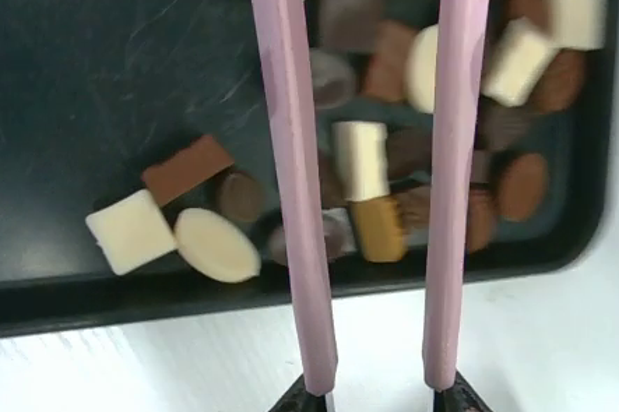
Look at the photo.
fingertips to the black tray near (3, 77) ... 7.7 inches
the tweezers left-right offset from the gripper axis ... 0.5 inches to the right
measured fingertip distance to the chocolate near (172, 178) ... 5.6 inches
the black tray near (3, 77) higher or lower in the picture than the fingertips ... higher
